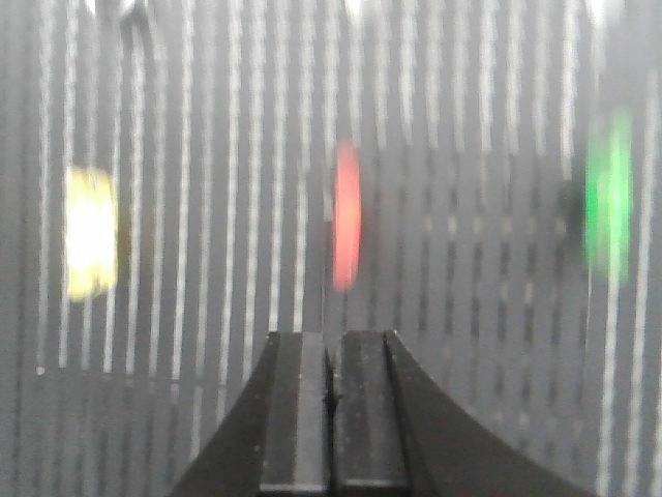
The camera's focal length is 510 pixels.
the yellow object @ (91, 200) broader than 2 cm Yes.
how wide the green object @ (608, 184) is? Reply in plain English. It measures about 2.6 cm.
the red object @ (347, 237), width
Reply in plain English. About 1.6 cm across.
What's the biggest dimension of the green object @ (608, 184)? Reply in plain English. Probably 9.0 cm.
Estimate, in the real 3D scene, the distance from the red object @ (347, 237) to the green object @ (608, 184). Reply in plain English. About 15.6 cm apart.
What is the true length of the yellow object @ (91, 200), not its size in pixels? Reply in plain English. About 8.4 cm, I think.
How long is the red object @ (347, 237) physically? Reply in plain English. My estimate is 9.3 cm.
